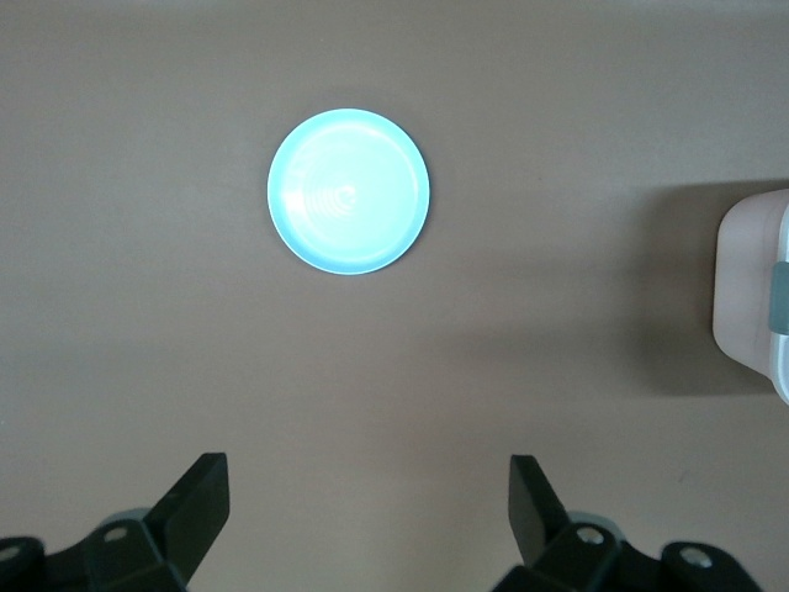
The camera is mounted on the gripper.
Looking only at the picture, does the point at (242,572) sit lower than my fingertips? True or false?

True

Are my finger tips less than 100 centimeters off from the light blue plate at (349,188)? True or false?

True

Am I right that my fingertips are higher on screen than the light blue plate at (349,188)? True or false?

False

